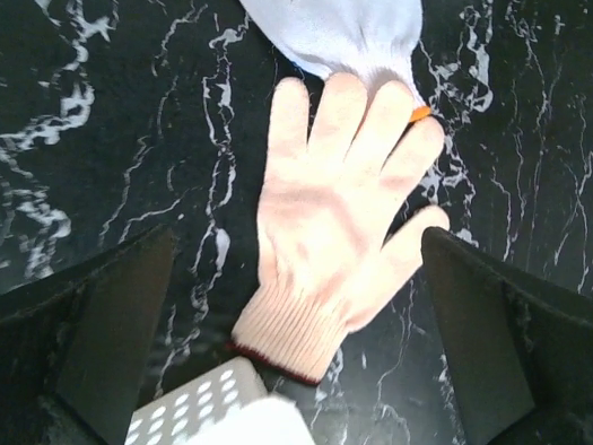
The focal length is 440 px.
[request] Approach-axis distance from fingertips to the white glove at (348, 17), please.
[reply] About 202 mm, forward only.
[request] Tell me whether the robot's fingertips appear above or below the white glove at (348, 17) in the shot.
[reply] The robot's fingertips appear below the white glove at (348, 17) in the shot.
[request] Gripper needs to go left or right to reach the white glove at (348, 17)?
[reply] That's right.
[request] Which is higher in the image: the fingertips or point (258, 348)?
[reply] In the image, the fingertips appear higher than point (258, 348).
